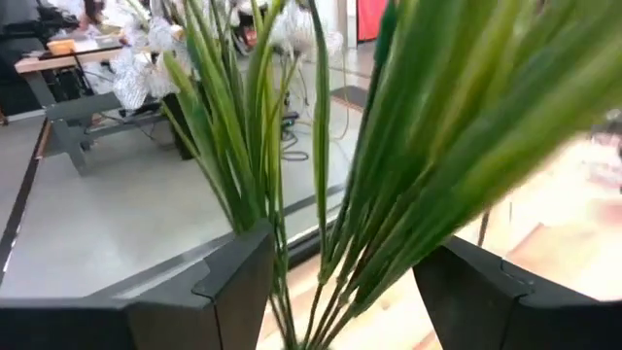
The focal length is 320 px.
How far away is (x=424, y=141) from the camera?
0.075 m

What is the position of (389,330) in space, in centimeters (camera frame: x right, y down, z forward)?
(6.5, 13.2, 27.1)

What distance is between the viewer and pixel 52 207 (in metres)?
2.086

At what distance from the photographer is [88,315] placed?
0.114 feet

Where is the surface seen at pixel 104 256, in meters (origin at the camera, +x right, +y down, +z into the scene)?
(-1.108, 0.414, 1.648)

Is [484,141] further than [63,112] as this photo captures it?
No

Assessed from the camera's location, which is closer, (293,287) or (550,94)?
(550,94)

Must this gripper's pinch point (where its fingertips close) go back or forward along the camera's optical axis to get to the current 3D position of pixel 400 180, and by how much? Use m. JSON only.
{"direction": "back", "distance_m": 0.029}

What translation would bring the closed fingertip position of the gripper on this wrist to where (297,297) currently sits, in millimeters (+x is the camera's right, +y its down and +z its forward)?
(-26, 98, 198)

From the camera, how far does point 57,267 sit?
1.595m

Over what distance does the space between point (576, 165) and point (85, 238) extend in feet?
7.149

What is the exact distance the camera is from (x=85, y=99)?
7.480 ft

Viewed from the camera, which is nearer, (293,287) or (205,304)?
(205,304)

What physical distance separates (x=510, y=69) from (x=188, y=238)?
1.844 m

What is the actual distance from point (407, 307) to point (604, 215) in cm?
28.2

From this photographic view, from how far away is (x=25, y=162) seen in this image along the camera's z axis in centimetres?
272.9

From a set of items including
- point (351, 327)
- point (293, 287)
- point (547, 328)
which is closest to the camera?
point (547, 328)

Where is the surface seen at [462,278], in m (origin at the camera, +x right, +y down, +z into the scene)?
(0.035, 0.024, 0.074)

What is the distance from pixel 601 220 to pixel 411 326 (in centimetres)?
27.9

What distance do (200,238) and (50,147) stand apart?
2.380 m

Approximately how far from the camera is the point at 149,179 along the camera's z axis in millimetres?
2312

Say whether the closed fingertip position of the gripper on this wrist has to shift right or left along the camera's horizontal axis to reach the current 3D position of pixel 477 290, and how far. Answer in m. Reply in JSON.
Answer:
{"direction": "right", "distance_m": 0.026}

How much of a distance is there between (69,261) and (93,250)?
0.372 feet

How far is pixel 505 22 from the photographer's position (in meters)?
0.062

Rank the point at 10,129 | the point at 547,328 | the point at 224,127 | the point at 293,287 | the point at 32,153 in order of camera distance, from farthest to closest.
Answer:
the point at 10,129, the point at 32,153, the point at 293,287, the point at 224,127, the point at 547,328

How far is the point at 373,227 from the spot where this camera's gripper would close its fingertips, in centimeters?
2.5

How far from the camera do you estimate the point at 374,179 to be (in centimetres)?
8.3
